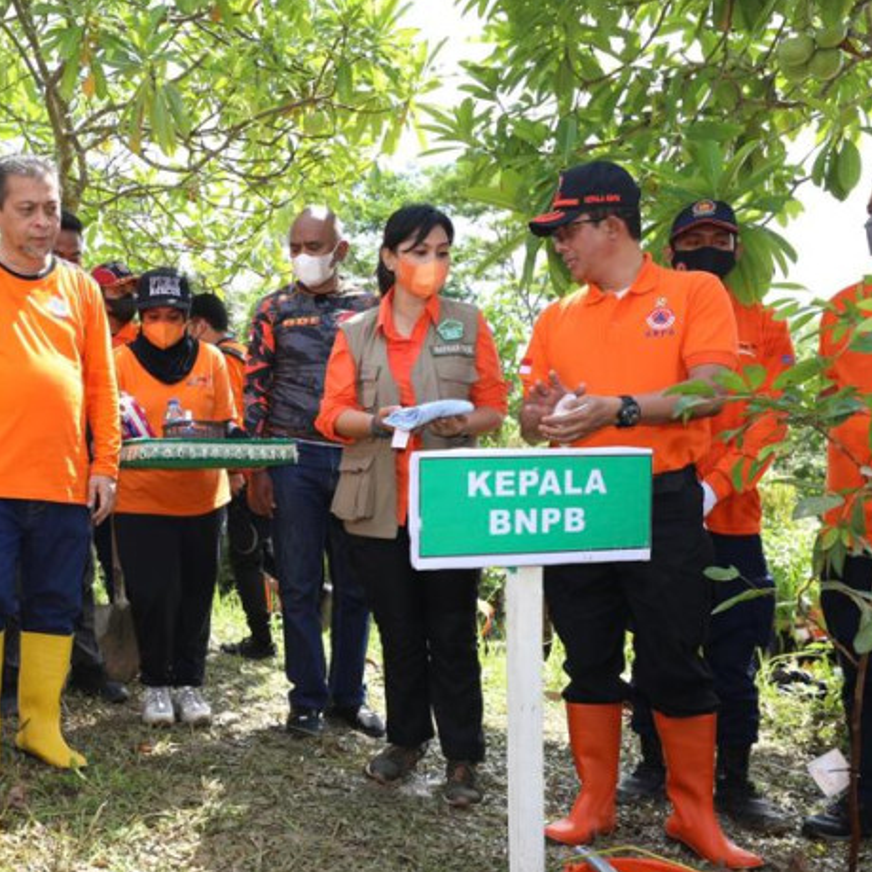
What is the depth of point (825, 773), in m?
2.707
